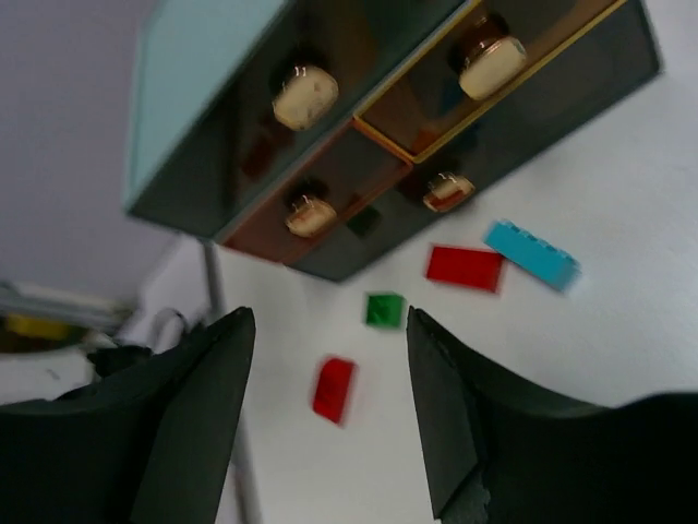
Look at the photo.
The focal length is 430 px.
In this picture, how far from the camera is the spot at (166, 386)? 7.9cm
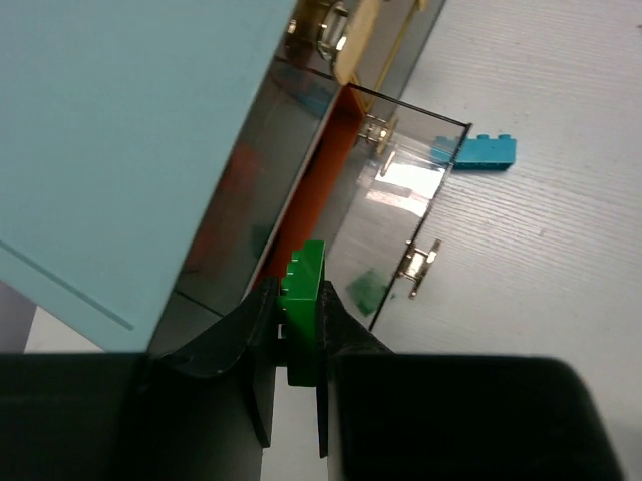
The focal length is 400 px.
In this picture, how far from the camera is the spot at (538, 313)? 32.6cm
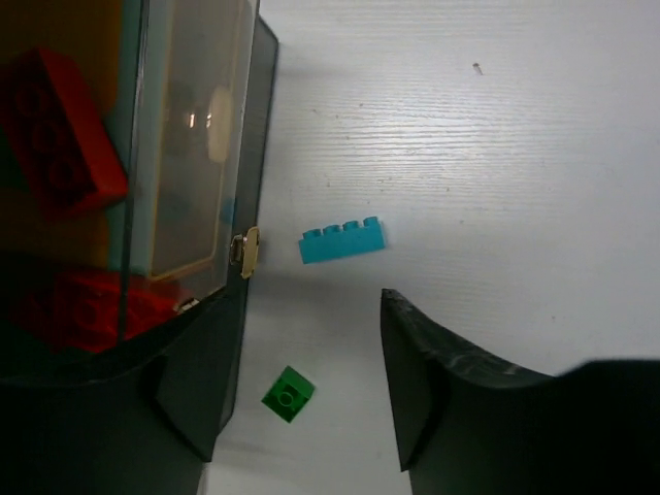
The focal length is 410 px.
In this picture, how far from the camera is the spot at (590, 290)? 30.6cm
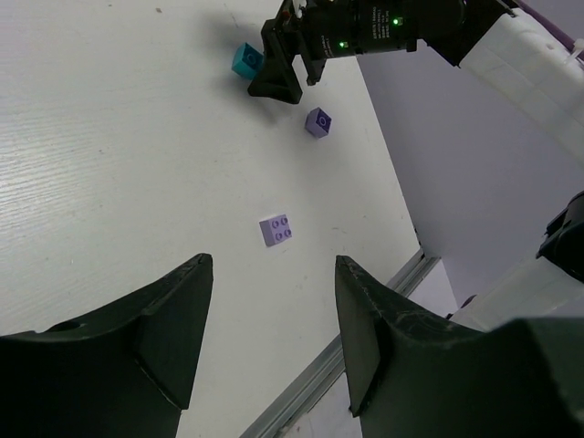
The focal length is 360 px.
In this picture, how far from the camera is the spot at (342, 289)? 12.5cm
